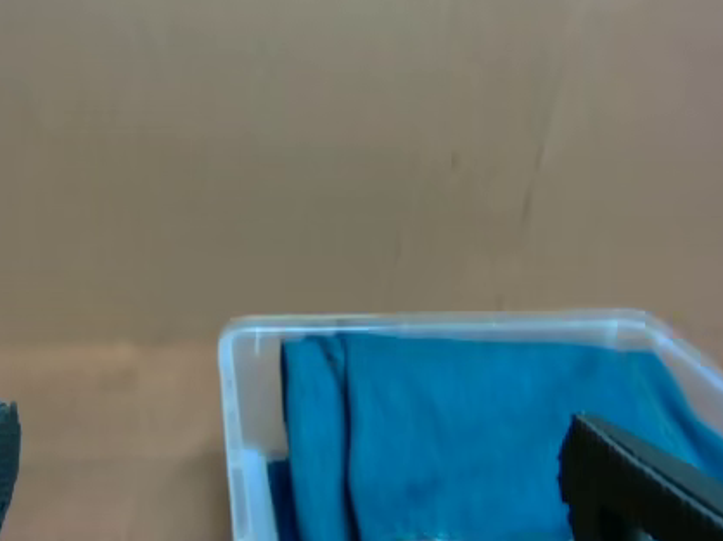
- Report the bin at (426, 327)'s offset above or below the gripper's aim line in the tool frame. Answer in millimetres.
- You'd move 199 millimetres down.
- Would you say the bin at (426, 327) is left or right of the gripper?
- Right!
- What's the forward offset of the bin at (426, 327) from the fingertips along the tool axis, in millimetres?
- It's 314 millimetres.
